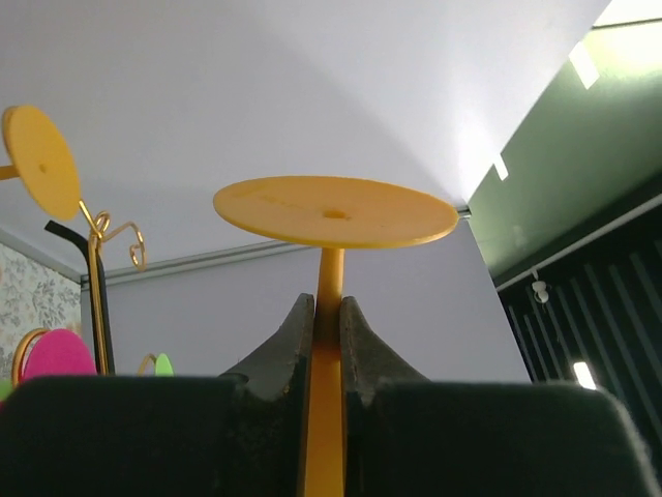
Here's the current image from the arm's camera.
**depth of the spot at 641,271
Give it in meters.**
1.95 m

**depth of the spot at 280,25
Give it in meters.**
0.43 m

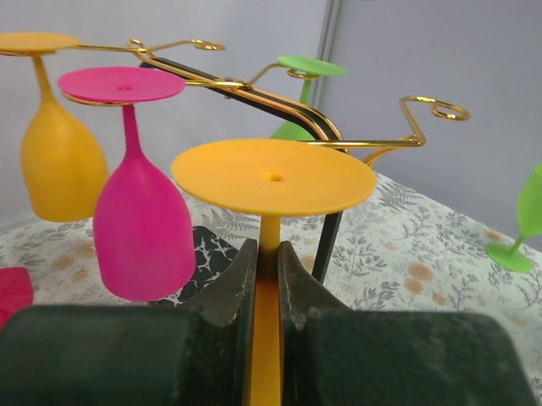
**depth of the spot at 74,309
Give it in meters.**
0.03 m

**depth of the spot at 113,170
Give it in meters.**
0.60 m

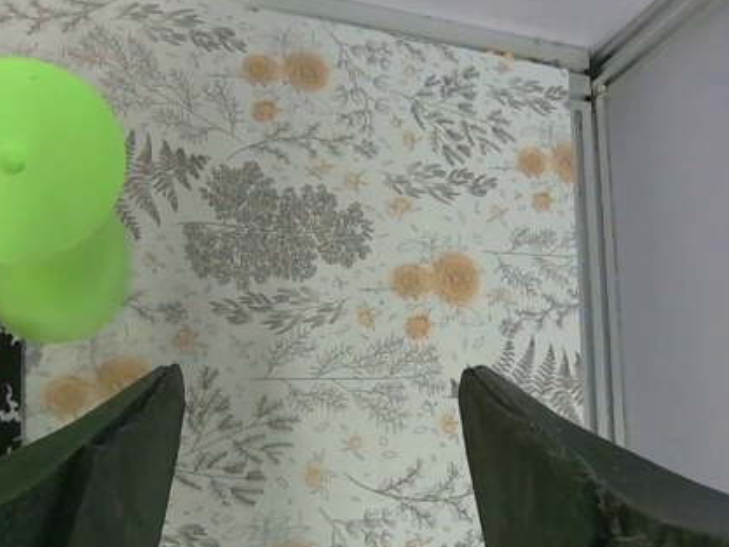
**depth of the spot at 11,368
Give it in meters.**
0.45 m

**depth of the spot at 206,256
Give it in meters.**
0.53 m

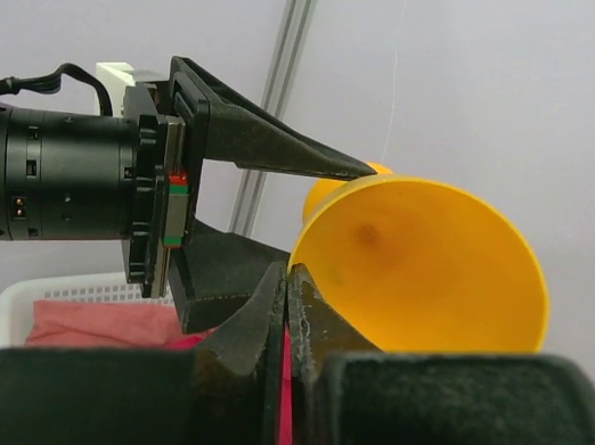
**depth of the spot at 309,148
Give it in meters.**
0.18 m

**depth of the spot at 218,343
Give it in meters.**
0.08 m

